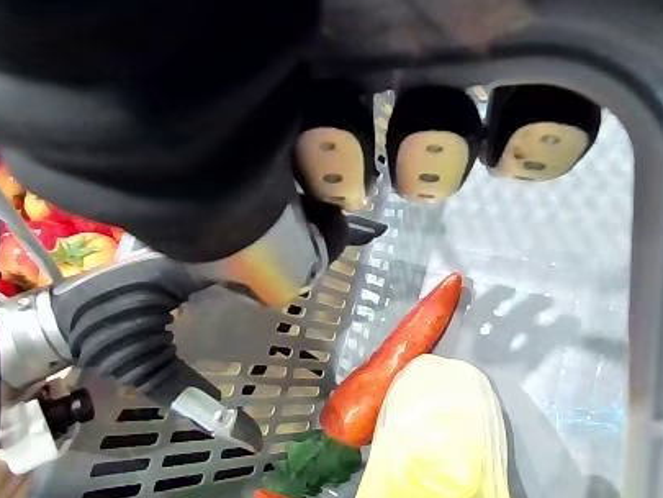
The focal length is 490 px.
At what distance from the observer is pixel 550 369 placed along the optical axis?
330 mm

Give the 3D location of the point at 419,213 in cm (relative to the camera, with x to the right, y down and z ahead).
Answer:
(7.8, -3.2, 43.8)

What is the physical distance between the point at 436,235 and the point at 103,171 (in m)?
0.377

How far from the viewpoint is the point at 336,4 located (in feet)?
0.196

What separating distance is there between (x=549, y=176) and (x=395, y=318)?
322mm

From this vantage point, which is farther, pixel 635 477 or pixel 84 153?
pixel 635 477

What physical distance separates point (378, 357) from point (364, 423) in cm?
4.5

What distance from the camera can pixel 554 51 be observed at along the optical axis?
5.9 centimetres

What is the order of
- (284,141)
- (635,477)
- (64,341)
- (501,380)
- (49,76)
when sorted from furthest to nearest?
(501,380) → (64,341) → (635,477) → (284,141) → (49,76)

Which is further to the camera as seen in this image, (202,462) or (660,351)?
(202,462)

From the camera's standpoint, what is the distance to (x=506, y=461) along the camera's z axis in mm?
292

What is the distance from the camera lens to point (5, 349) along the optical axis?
9.08 inches

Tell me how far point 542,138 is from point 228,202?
55 mm

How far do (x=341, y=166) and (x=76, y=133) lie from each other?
4.5 cm

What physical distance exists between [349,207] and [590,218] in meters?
0.316

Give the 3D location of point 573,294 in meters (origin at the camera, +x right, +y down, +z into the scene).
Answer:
(0.166, 0.030, 0.342)

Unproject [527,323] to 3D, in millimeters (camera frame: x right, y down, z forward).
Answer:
(137, 51, 349)

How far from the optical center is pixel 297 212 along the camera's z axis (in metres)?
0.107

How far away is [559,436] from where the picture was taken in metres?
0.312

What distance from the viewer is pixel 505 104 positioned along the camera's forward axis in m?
0.084

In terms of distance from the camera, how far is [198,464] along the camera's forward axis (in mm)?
319

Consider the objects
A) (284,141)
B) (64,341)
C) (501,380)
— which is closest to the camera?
(284,141)

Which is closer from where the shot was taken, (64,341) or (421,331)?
(64,341)
